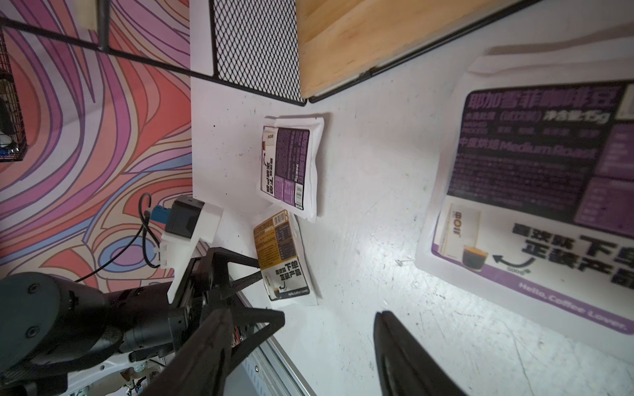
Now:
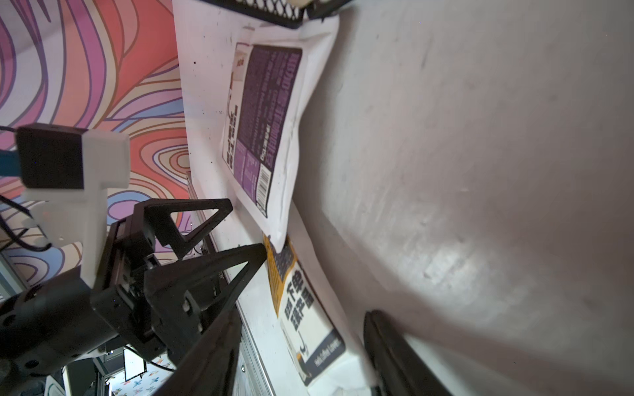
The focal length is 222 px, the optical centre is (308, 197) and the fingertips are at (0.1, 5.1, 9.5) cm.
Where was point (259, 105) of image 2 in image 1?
[289, 156]
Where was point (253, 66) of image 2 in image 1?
[280, 138]
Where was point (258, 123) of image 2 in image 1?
[290, 164]
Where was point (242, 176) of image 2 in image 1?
[283, 194]
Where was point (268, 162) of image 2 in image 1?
[300, 181]
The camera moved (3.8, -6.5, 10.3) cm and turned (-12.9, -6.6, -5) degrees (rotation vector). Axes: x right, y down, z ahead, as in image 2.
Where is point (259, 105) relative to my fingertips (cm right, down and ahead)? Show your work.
Match in image 1: (289, 156)
Lens distortion: small
Corrected for the turn = (289, 156) rotated by (12.9, 6.6, 5) degrees = (320, 101)
Disparity in x = 320 − 259 = 61 px
Pixels from centre = 320 − 308 = 12 px
Depth = (focal length × move right − pixels from centre × move ahead) ÷ disparity = (222 × 3.8 − 12 × 10.3) ÷ 61 = (843.6 − 123.6) ÷ 61 = 720 ÷ 61 = 11.8 cm
Right of the camera ≈ -2.6 cm
Down from the camera ≈ -4.6 cm
From the fingertips = (right, down, depth) − fingertips = (-2.6, -4.6, 11.8) − (0.1, 5.1, 9.5) = (-2.7, -9.7, 2.3) cm
Between the fingers? no
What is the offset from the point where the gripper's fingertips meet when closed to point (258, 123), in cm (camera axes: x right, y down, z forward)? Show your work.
Match in image 1: (290, 164)
Lens distortion: small
Corrected for the turn = (290, 164) rotated by (12.9, 6.6, 5) degrees = (321, 110)
Disparity in x = 321 − 258 = 63 px
Pixels from centre = 321 − 308 = 13 px
Depth = (focal length × move right − pixels from centre × move ahead) ÷ disparity = (222 × 3.8 − 13 × 10.3) ÷ 63 = (843.6 − 133.9) ÷ 63 = 709.7 ÷ 63 = 11.3 cm
Right of the camera ≈ -2.5 cm
Down from the camera ≈ -3.5 cm
From the fingertips = (right, down, depth) − fingertips = (-2.5, -3.5, 11.3) − (0.1, 5.1, 9.5) = (-2.6, -8.6, 1.8) cm
Between the fingers? no
